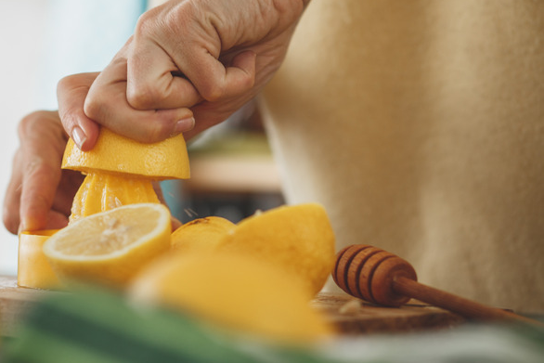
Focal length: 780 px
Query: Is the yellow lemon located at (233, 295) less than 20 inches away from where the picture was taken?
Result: yes
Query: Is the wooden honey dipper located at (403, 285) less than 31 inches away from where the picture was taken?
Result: yes
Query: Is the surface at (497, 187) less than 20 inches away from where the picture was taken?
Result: no
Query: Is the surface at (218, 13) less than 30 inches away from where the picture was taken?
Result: yes
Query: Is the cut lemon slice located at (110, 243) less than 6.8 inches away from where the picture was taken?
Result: no
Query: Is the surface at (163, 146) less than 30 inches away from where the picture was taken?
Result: yes
